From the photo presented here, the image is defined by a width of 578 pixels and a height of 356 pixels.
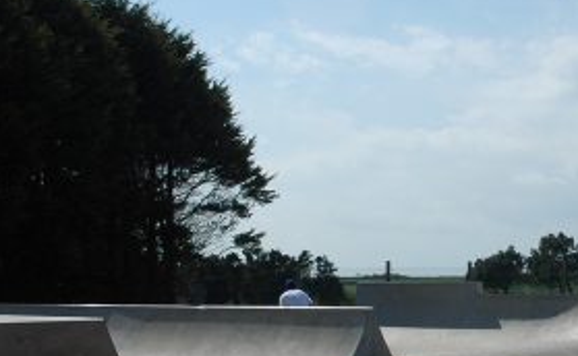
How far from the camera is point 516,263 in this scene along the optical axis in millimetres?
47521

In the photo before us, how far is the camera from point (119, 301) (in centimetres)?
3532

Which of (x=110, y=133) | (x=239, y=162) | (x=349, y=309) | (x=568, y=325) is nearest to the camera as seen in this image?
(x=349, y=309)

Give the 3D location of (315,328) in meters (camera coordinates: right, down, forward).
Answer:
(0.31, 1.75, 15.22)

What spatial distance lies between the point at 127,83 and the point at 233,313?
19993mm

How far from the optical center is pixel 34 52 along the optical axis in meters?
31.5

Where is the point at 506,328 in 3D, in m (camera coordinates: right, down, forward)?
(4.19, 2.90, 24.91)

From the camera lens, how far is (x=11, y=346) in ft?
33.9

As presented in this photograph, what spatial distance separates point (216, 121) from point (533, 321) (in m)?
16.9

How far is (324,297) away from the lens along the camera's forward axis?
37924mm

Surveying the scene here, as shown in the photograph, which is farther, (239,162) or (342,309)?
(239,162)

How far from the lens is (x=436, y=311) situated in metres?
25.2

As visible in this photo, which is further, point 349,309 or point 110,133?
point 110,133

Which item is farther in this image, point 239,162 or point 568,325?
point 239,162

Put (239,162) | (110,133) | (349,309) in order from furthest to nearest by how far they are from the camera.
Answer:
(239,162), (110,133), (349,309)

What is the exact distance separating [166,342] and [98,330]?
5.64 m

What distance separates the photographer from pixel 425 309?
25.2 metres

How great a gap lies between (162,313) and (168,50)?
22.4 meters

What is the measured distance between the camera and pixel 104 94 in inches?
1328

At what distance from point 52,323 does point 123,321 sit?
22.3 feet

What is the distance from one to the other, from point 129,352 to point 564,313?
1148cm

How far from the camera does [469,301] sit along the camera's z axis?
83.9 ft

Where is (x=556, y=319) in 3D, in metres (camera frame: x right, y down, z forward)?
(5.22, 2.78, 25.16)
